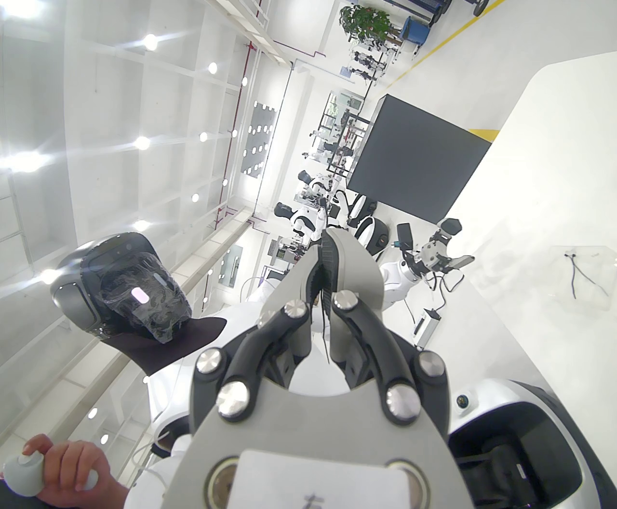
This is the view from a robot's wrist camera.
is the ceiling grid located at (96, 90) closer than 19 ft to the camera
yes
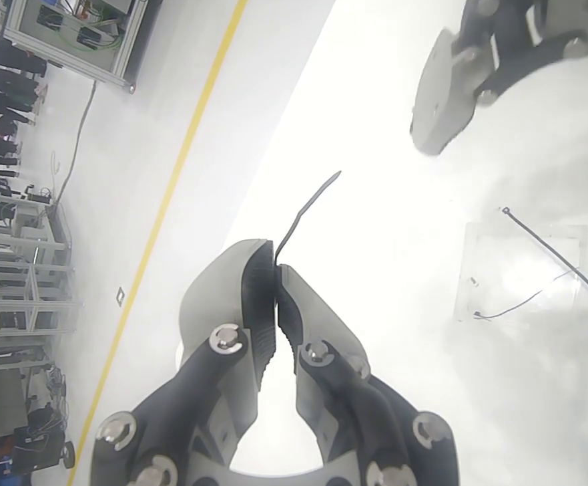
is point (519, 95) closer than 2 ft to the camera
yes
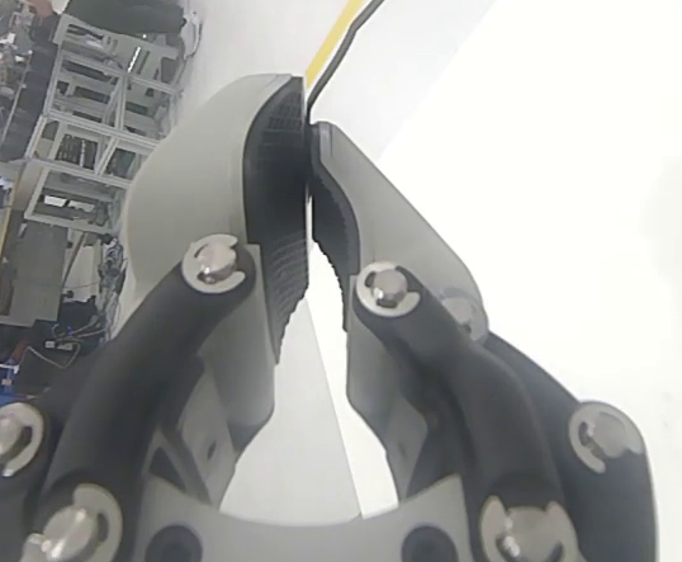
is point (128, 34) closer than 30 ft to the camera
yes
